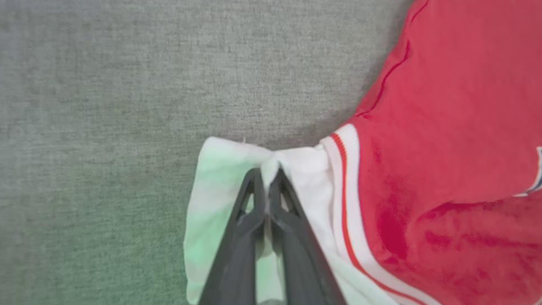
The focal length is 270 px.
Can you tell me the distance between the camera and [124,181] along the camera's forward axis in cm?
10.0

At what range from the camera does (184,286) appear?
0.335 ft

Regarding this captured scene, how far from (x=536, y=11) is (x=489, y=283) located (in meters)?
0.16

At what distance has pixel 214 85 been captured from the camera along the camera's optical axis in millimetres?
108

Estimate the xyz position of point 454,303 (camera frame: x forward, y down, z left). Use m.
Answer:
(0.119, 0.066, -0.080)

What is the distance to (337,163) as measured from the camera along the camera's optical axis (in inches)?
4.43

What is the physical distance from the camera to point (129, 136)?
10.1 cm

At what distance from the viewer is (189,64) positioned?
0.11 metres

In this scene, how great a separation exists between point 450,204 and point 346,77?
7.7 cm

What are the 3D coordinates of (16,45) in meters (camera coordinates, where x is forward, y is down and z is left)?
(0.097, -0.040, 0.097)

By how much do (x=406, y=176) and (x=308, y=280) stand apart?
0.08 meters

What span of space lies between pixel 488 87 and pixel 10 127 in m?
0.22

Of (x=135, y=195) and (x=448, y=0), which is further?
(x=448, y=0)

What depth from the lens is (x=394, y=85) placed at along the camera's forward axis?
0.13 m

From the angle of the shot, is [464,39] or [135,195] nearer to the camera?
[135,195]

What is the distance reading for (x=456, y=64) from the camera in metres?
0.14

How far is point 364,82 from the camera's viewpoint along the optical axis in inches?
5.06

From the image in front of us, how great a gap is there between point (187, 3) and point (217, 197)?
0.08m

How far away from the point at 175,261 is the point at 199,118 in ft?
0.18

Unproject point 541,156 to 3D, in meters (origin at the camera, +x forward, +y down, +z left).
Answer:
(0.140, 0.002, -0.143)
